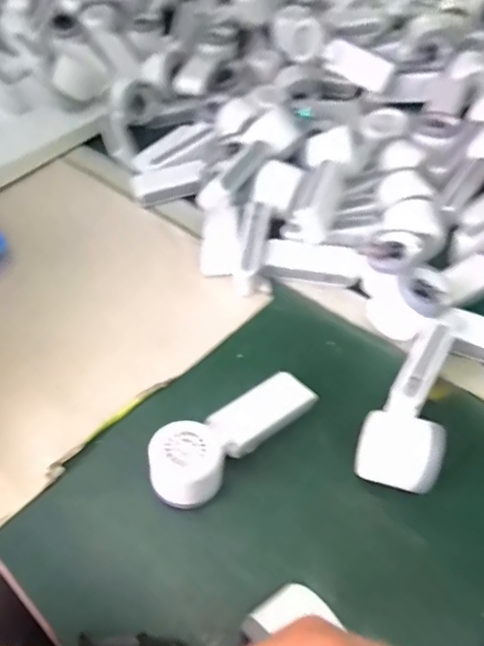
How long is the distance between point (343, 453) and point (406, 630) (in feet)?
0.500

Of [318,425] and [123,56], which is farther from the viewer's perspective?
[123,56]

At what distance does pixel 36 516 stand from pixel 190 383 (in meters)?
0.196

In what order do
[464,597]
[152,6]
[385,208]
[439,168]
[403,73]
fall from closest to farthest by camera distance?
[464,597]
[385,208]
[439,168]
[403,73]
[152,6]

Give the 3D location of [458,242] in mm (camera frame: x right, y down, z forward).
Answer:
(233, -81, 615)

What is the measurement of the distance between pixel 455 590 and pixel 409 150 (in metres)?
0.526

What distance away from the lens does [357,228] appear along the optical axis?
2.034ft

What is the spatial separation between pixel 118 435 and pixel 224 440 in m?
0.115

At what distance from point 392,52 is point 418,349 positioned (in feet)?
1.962

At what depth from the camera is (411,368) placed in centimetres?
47.0

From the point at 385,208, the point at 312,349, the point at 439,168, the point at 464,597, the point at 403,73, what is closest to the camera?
the point at 464,597

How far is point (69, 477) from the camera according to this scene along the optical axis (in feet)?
1.464

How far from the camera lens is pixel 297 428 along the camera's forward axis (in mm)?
487

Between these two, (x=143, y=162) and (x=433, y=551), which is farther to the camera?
(x=143, y=162)

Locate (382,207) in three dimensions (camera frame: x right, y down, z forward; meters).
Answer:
(0.157, -0.126, 0.646)

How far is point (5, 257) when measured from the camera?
2.186 ft

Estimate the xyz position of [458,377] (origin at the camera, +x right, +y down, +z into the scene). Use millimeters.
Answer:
(200, 55, 505)

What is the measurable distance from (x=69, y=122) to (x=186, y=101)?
0.769 feet

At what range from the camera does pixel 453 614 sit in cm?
36.7

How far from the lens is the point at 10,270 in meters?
0.661

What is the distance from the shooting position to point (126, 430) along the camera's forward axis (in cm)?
47.8

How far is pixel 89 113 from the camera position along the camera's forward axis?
88.5cm

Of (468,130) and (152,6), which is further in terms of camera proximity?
(152,6)
